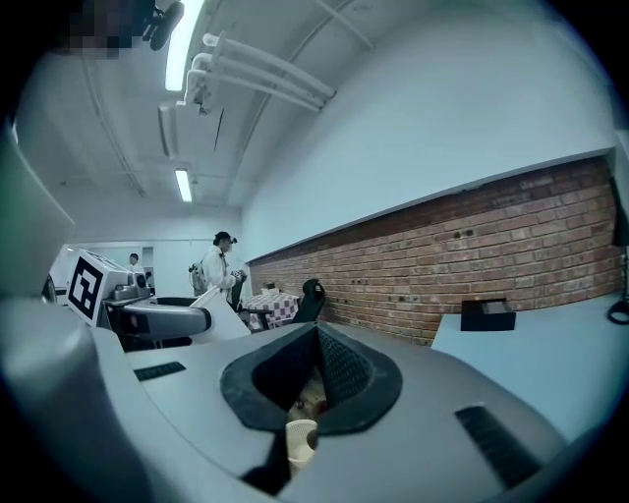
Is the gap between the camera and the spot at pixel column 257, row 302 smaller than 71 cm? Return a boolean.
False

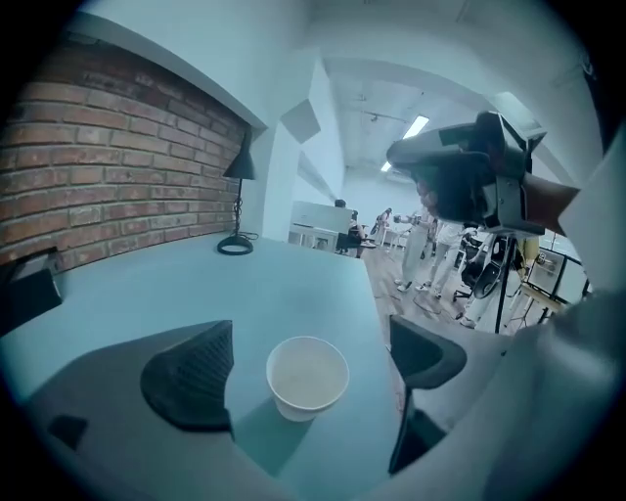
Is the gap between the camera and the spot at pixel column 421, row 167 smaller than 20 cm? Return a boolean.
True

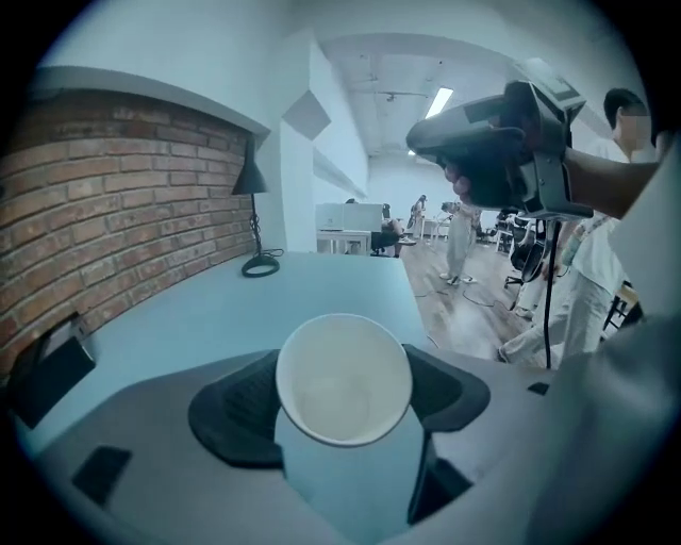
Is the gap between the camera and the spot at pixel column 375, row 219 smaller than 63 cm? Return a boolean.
False

